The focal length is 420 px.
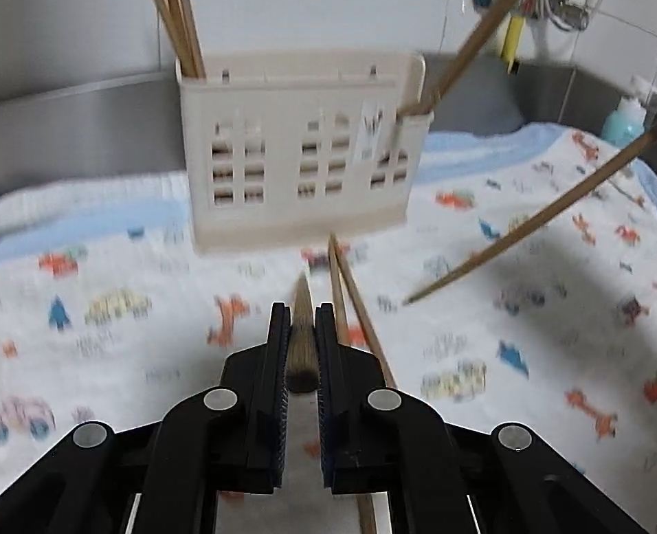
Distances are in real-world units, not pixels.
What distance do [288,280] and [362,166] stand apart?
0.338 feet

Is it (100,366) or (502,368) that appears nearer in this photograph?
(100,366)

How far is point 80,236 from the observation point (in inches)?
12.43

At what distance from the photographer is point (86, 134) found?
31.0 cm

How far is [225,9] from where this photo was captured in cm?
32.1

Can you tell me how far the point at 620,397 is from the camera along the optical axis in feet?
0.851

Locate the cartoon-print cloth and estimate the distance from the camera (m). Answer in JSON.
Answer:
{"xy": [25, 356], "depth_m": 0.229}

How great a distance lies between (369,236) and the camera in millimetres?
366

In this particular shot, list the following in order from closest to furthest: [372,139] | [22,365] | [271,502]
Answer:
[271,502]
[22,365]
[372,139]

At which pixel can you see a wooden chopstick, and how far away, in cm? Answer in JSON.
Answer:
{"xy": [301, 356], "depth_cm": 12.1}

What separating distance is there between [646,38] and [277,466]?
0.733m

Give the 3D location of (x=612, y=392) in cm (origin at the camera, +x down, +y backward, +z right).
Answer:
(10.4, -26.2, 21.8)

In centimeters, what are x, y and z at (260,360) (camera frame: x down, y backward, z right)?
(2.3, -10.1, -1.6)

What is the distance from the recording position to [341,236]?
357 millimetres

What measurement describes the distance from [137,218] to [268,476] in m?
0.320

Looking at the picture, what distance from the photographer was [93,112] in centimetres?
30.1

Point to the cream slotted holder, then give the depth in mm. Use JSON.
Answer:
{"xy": [299, 157], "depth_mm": 289}

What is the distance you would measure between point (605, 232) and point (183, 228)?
45.0cm

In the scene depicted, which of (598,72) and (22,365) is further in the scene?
(598,72)

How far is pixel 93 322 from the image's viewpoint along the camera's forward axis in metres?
0.262
